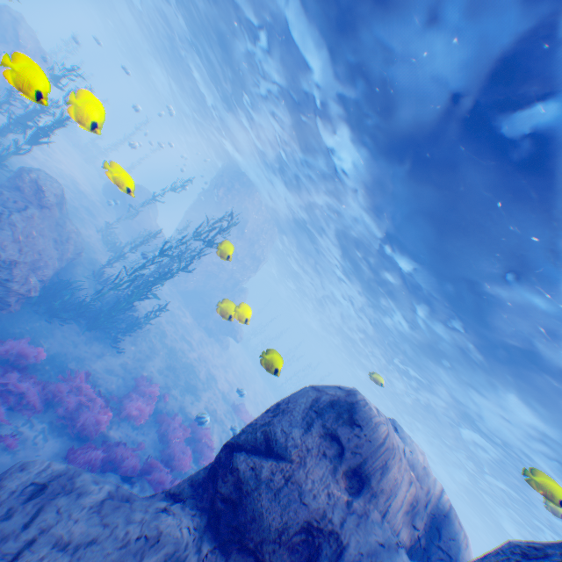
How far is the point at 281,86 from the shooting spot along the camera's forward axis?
520 inches

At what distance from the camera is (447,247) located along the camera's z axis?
10570mm

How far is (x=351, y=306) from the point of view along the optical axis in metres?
26.2

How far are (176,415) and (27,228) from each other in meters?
9.62

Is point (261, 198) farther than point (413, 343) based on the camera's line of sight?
Yes

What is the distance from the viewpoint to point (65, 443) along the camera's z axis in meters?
8.51

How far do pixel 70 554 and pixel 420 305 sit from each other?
50.8 ft

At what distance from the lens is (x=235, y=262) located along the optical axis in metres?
30.7

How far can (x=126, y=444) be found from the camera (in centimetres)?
991

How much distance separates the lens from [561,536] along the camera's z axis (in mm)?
18500

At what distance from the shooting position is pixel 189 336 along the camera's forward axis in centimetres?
2217

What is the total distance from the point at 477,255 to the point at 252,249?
23845 mm

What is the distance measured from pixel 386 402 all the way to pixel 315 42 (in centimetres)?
4524

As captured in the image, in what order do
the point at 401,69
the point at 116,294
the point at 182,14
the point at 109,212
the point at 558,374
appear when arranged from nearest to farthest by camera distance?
1. the point at 401,69
2. the point at 558,374
3. the point at 116,294
4. the point at 182,14
5. the point at 109,212

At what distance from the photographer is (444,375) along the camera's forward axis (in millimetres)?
18188

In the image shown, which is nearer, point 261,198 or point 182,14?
point 182,14

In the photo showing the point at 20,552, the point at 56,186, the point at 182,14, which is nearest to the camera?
the point at 20,552

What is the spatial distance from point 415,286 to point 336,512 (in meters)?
11.7

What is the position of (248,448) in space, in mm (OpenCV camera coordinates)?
(-645, 3277, 5504)

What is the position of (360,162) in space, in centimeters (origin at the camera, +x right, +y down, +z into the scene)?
(333, -498, 1177)

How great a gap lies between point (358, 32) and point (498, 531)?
5102 centimetres

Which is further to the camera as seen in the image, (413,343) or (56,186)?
(413,343)

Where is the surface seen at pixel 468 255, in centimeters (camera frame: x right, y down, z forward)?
(664, -89, 995)
